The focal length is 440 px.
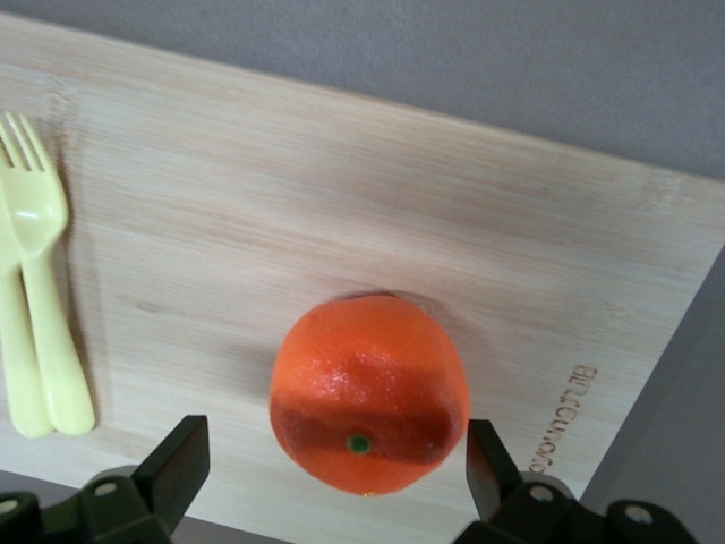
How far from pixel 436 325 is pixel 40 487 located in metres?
0.262

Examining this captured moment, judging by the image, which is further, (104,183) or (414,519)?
(414,519)

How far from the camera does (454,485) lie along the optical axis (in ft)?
0.729

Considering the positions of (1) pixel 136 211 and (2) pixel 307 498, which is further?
(2) pixel 307 498

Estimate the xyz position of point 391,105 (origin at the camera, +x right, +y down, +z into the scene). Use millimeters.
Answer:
(9, -62, 160)

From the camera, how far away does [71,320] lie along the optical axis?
0.208m

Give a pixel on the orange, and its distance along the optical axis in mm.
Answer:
(367,398), 144 mm

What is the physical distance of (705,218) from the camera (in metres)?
0.162

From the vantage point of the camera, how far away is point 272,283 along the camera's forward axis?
0.190 meters

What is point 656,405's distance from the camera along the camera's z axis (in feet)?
0.680

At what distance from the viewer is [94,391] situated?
223 mm

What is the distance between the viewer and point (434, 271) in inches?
7.11

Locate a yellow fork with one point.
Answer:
[35,329]

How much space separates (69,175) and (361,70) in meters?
0.127

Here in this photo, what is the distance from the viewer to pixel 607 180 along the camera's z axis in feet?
0.527

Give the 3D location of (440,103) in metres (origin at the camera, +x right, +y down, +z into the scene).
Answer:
(0.028, -0.066, 0.167)

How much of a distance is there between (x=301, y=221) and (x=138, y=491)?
108 millimetres

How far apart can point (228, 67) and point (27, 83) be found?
81mm

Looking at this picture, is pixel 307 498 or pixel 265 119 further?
pixel 307 498
